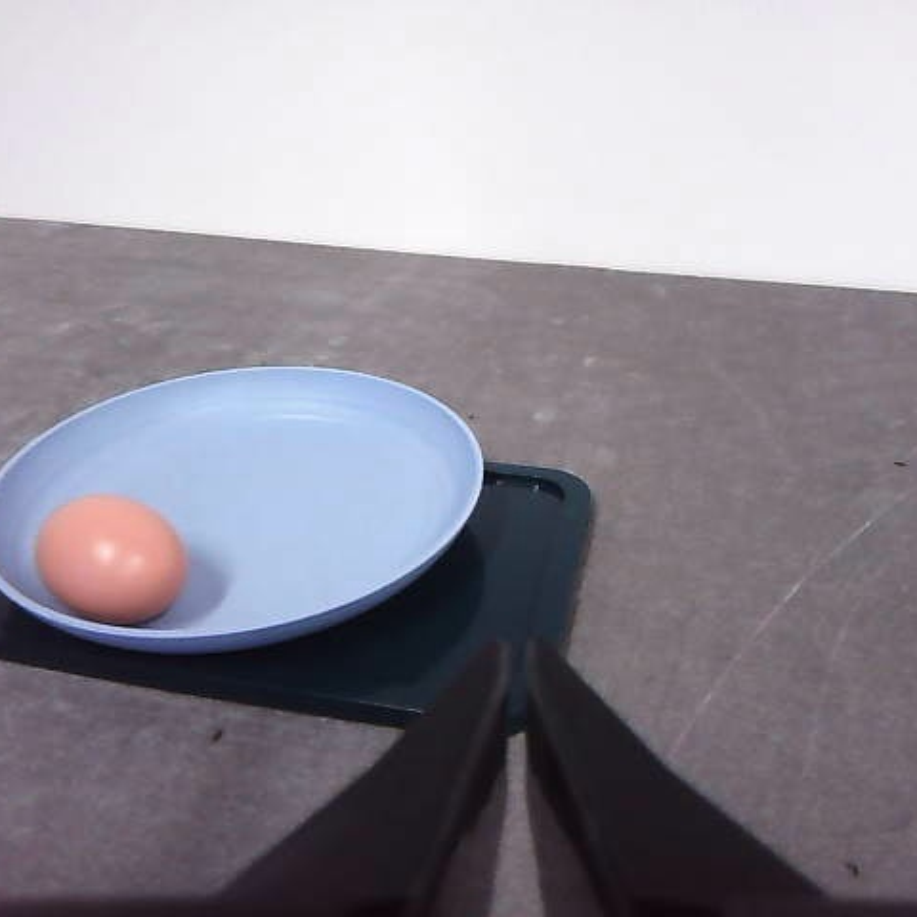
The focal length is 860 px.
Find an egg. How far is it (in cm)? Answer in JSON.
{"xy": [107, 554], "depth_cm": 29.8}
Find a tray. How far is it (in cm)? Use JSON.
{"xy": [503, 583], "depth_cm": 34.7}
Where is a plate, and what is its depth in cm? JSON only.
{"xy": [312, 488], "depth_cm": 39.1}
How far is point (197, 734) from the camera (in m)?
0.28
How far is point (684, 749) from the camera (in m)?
0.28
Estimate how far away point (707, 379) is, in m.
0.54
